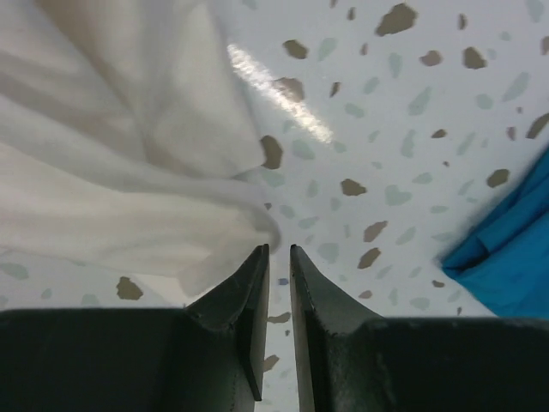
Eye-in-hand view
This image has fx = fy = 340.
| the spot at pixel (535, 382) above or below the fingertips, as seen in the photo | below |
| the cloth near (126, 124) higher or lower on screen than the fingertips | higher |
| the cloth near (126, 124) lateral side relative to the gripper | left |
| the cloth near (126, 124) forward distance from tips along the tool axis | 4.8 cm |
